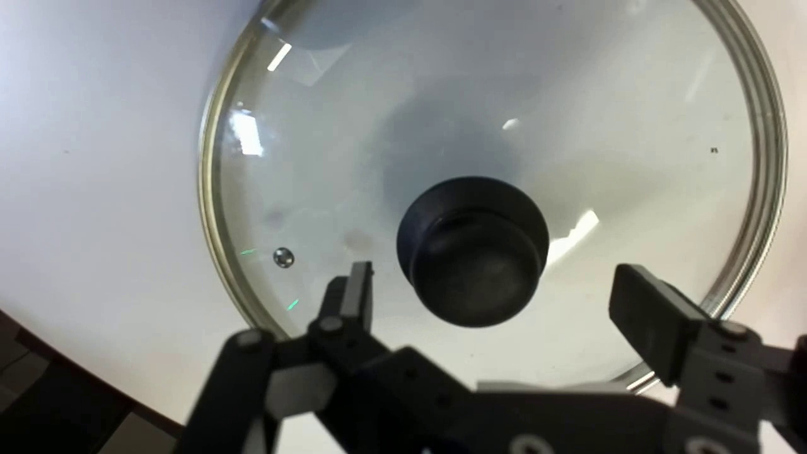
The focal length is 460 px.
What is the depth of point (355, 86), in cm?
20.5
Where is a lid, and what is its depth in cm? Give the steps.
Pixel: (575, 99)
Opposite edges: (201, 194), (782, 194)
Apparent span = 782 − 201 = 581 px
Actual span ≈ 27.2 cm
Distance from the camera = focal length × actual span / apparent span = 460 × 27.2 / 581 = 21.5 cm
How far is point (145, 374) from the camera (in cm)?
27.7
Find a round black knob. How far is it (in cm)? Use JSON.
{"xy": [471, 232], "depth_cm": 15.8}
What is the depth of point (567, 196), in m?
0.222
